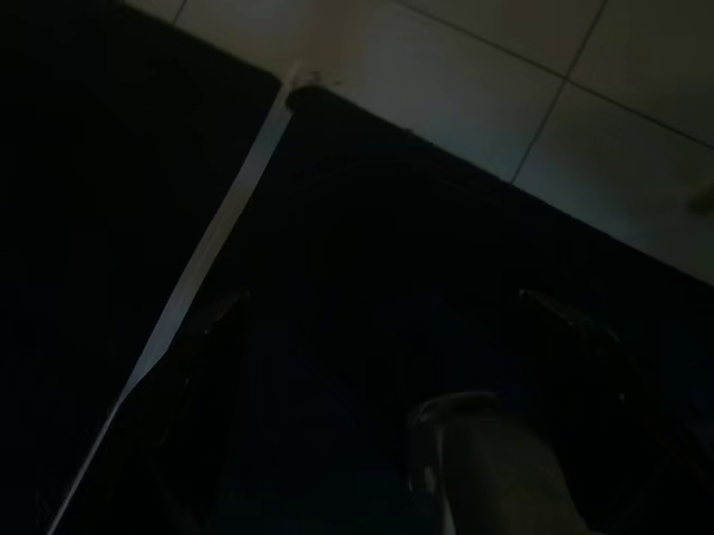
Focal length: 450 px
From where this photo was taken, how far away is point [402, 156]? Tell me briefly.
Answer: About 63.6 centimeters from the camera.
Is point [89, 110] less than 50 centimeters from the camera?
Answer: no
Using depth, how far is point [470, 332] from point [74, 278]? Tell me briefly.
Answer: Looks like 56.5 centimeters.
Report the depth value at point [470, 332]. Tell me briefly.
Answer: 61.1 centimeters from the camera.
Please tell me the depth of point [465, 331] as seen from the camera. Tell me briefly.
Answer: About 61.1 centimeters from the camera.
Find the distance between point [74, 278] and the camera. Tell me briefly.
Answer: 63.4 centimeters or so.
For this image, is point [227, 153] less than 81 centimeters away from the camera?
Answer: yes
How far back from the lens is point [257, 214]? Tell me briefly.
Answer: I'd estimate 63.5 centimeters.
